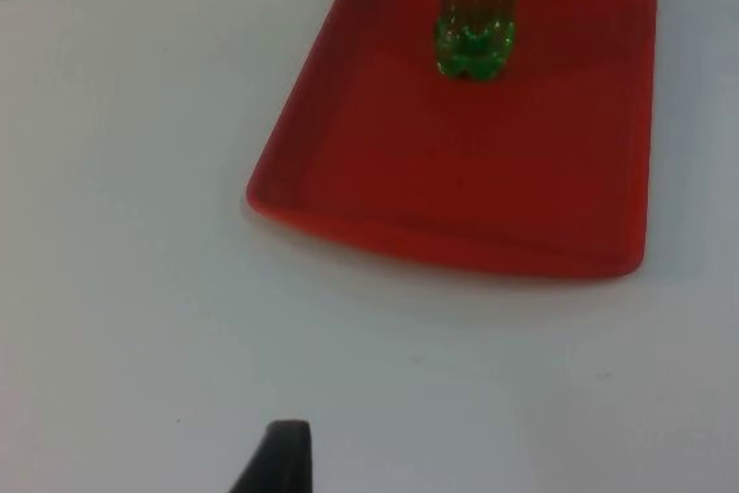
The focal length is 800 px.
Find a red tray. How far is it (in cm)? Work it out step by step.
Location: (511, 174)
Endpoints: (295, 86), (651, 111)
Span in pixels = √((651 - 295)² + (111 - 86)²) = 357 px
True span ≈ 25.6 cm
Depth = focal length · true span / span in pixels = 800 · 25.6 / 357 = 57.4 cm
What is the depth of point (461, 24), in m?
0.577
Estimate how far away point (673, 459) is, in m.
0.413
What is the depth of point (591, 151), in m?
0.556
